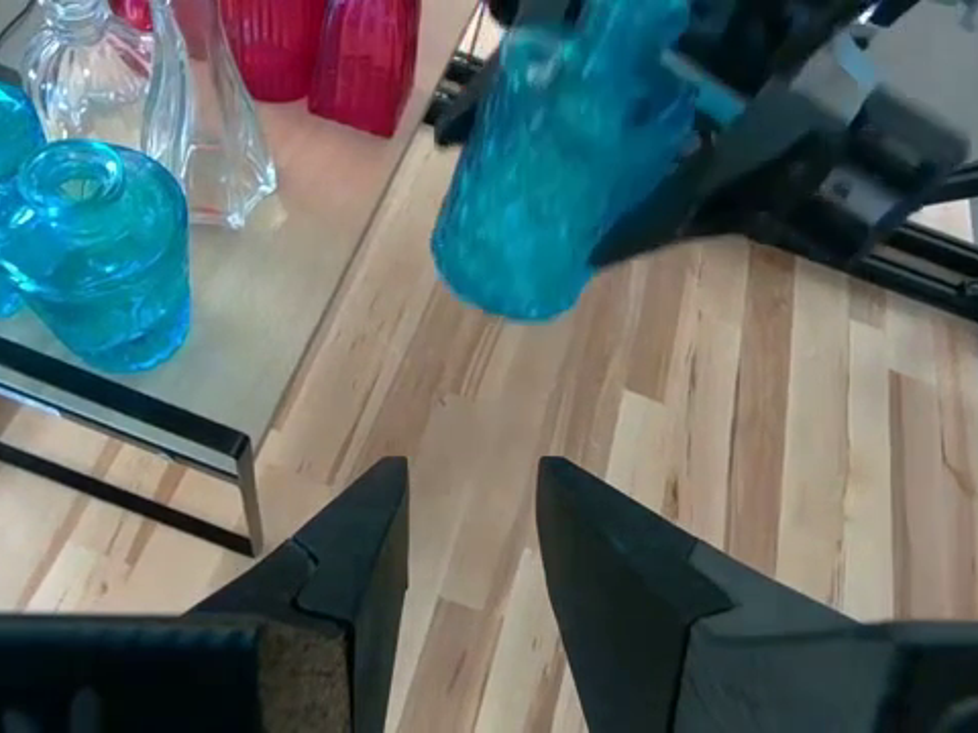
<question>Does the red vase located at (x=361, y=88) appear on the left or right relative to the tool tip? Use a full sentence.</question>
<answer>With the gripper as reference, the red vase located at (x=361, y=88) sits to the left.</answer>
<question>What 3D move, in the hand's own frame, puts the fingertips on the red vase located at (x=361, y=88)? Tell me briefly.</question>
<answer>Go 4.4 centimeters left, 7.9 centimeters up and 29.6 centimeters forward.</answer>
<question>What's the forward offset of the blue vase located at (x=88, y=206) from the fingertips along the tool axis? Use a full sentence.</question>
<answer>Looking down the gripper's axis, the fingertips are behind the blue vase located at (x=88, y=206) by 13.4 centimeters.</answer>
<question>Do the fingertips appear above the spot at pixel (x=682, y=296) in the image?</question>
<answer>No.</answer>
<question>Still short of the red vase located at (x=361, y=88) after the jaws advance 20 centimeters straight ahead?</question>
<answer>Yes.</answer>
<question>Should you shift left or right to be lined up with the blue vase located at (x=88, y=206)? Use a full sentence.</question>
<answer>In this image, the blue vase located at (x=88, y=206) sits on the gripper's left.</answer>
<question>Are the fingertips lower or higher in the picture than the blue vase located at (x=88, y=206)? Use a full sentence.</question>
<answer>The fingertips are lower in the picture.</answer>
